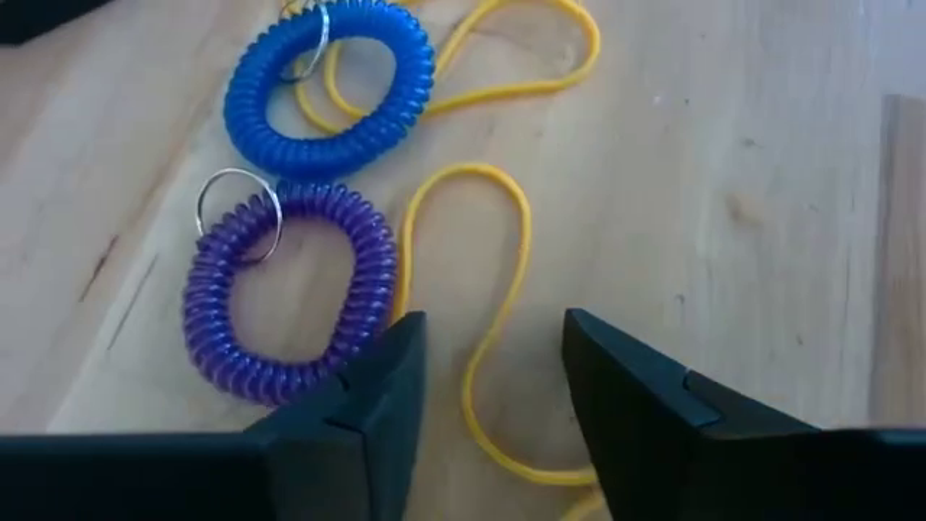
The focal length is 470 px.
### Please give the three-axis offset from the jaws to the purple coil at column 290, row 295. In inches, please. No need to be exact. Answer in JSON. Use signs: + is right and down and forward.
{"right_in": -2, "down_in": -1, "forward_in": 0}

